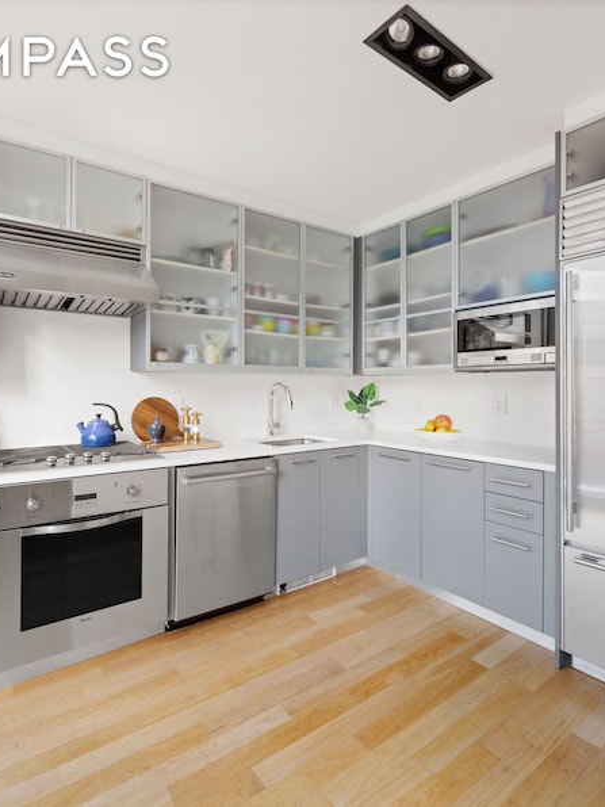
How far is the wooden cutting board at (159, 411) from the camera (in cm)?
279.1
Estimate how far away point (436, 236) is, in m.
2.91
